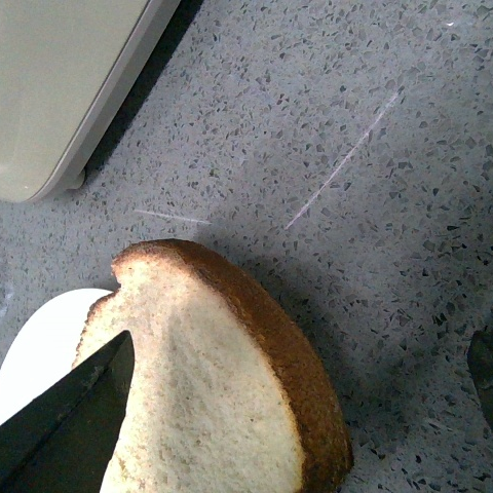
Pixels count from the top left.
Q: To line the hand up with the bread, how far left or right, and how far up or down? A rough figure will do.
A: 14 mm left / 11 mm down
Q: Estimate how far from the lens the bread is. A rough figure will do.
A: 97 mm
